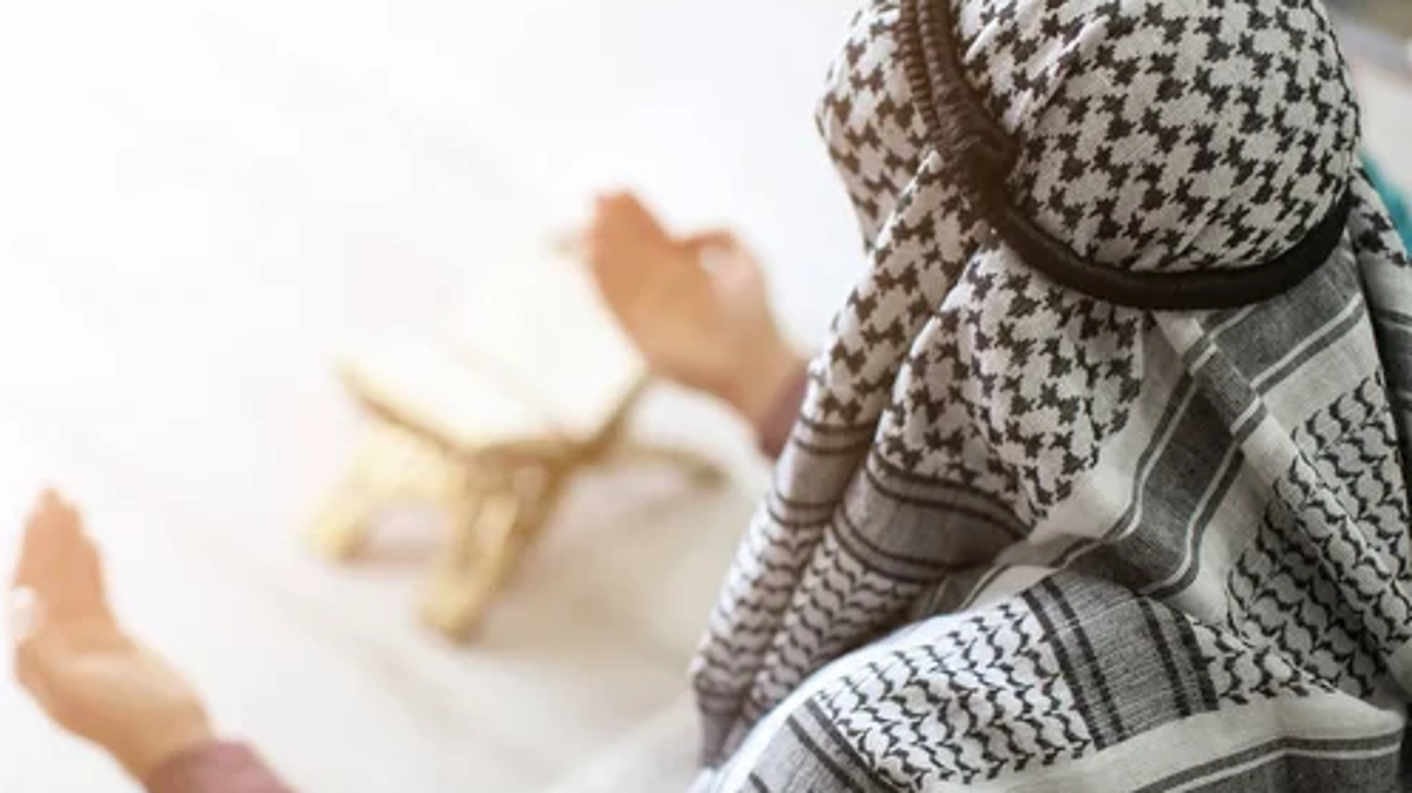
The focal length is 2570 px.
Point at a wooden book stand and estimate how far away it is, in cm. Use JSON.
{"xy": [492, 430], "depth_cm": 205.6}
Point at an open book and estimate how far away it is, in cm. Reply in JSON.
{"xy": [509, 362], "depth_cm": 212.1}
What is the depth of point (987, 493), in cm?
141.4
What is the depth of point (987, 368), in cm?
133.6
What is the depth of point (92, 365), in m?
2.187
